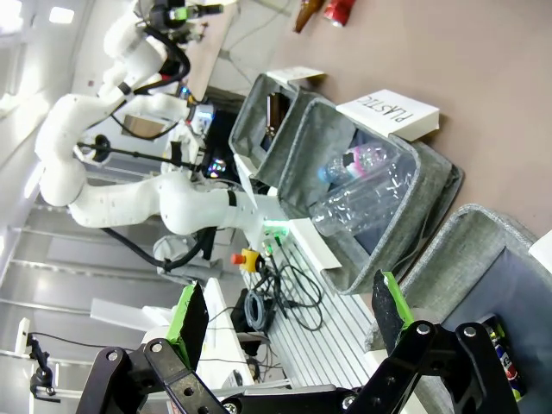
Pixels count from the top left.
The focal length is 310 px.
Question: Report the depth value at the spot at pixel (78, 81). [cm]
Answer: 402.7 cm

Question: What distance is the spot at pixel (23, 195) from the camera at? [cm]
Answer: 299.8 cm

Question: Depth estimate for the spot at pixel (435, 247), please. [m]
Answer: 0.299 m

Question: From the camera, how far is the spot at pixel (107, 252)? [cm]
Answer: 347.3 cm

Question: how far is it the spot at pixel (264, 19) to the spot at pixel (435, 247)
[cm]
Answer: 237.5 cm

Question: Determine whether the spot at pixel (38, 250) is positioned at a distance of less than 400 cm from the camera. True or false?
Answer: true

